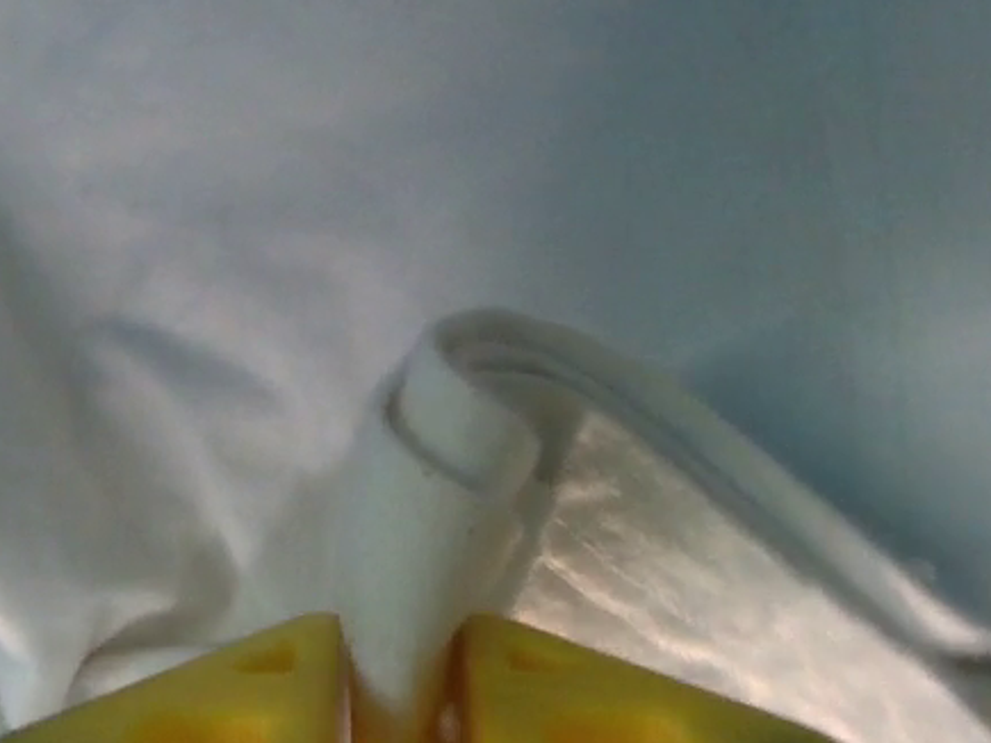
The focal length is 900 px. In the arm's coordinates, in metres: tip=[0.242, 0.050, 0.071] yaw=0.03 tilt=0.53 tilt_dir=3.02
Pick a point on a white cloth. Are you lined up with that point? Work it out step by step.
White cloth: pixel (103, 108)
Going straight down, the gripper lands at: (401, 659)
Error right in the picture ≈ -0.096 m
Error up in the picture ≈ 0.043 m
Picture right, in the arm's axes = (cos(yaw), sin(yaw)) = (cos(0.03), sin(0.03)) = (1.000, 0.030)
Picture up, in the arm's axes = (-sin(yaw), cos(yaw)) = (-0.030, 1.000)
Move = error right * picture right + error up * picture up = -0.096 * (1.000, 0.030) + 0.043 * (-0.030, 1.000) = (-0.097, 0.040) m
New position = tip + move = (0.242, 0.050) + (-0.097, 0.040) = (0.145, 0.090) m
Distance to move = sqrt((-0.097)^2 + 0.040^2) = 0.105 m
Lined up (within 0.02 m)? 0.105 >= 0.02, so no
